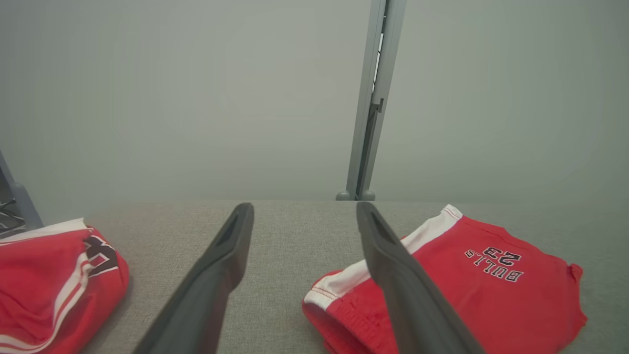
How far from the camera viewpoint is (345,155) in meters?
0.706

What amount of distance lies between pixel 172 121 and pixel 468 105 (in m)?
0.749

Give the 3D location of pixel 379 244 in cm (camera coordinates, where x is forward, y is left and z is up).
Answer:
(8.0, -2.0, -2.1)

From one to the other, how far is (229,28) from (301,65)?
173 millimetres

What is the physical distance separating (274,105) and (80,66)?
45.5 centimetres

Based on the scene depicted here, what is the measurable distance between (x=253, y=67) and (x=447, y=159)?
566mm

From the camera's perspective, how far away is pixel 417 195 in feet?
2.541

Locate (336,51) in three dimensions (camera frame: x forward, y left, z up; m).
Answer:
(0.597, -0.050, 0.283)

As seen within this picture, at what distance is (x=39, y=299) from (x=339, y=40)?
630mm

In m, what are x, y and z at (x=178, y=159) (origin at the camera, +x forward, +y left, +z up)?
(0.686, 0.363, 0.046)

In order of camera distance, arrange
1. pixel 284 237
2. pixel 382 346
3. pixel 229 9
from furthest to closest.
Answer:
pixel 229 9, pixel 284 237, pixel 382 346

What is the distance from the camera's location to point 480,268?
28.5 centimetres

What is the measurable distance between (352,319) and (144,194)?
753mm

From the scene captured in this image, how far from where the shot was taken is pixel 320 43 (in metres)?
0.588

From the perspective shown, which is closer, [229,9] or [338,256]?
[338,256]

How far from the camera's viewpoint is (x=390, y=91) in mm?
649

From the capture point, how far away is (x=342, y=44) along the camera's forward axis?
592 millimetres

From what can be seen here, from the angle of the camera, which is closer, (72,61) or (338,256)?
(338,256)

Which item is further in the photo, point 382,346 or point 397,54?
point 397,54

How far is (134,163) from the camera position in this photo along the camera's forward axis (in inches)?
26.95

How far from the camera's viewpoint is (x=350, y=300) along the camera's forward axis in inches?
7.97

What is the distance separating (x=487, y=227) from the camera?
0.356 metres

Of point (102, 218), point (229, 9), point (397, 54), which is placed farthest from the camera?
point (397, 54)
